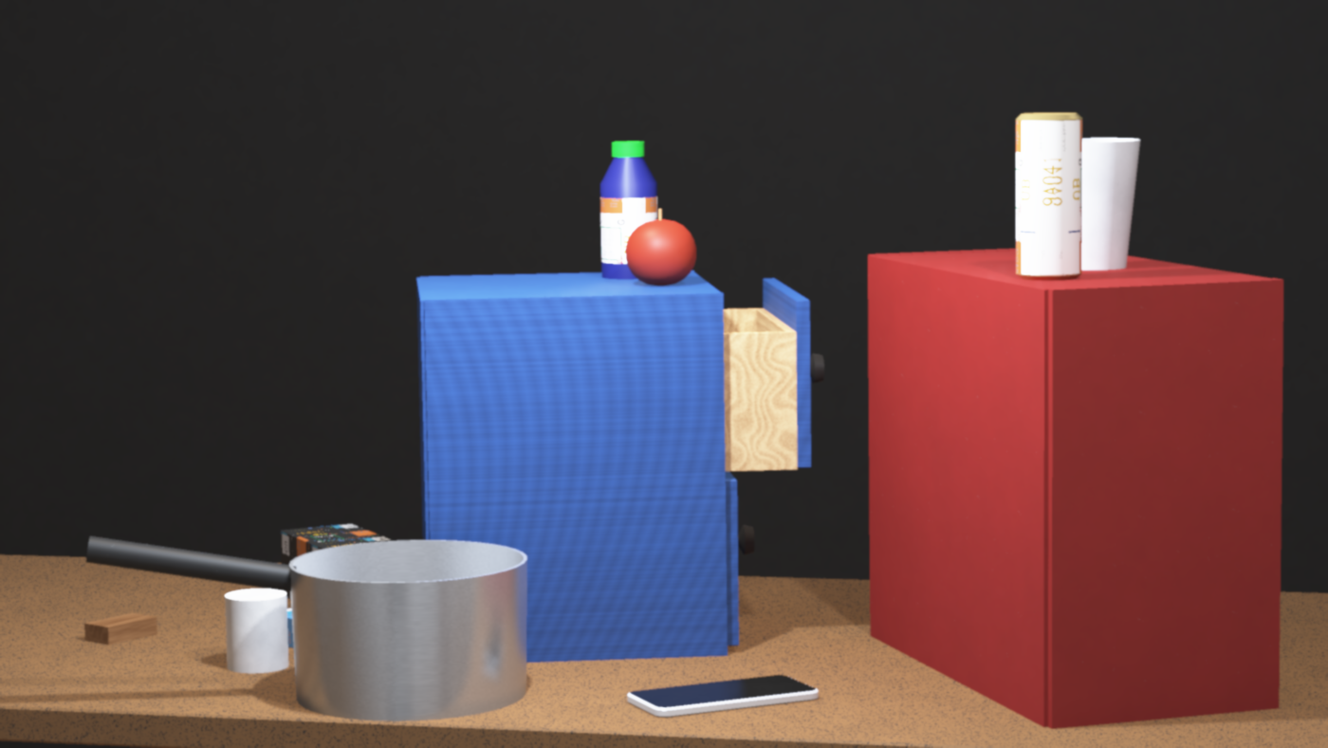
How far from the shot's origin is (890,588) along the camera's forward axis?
2681 millimetres

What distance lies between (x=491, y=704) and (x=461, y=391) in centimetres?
30.1

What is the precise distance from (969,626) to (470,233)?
2.872 meters

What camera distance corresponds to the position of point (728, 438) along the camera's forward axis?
2.646m

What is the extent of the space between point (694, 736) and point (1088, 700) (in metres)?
0.315

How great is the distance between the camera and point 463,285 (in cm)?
274.5

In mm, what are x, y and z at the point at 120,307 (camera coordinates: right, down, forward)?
(-976, -120, 5351)

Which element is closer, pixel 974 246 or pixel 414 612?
pixel 414 612

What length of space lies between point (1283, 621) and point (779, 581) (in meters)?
0.517

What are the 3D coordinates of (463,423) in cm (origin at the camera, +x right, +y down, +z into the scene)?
(-17.6, 4.4, 261.1)

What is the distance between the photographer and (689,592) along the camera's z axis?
104.25 inches

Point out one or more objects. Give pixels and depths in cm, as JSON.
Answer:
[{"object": "block", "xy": [120, 628], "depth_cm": 275.2}, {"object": "bottle", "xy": [624, 205], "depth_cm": 277.4}]

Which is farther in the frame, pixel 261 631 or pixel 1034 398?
pixel 261 631

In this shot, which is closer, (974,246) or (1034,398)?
(1034,398)

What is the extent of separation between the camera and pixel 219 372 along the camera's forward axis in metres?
5.349

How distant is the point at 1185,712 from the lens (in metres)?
2.401

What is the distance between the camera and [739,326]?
2856mm

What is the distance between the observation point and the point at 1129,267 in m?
2.531
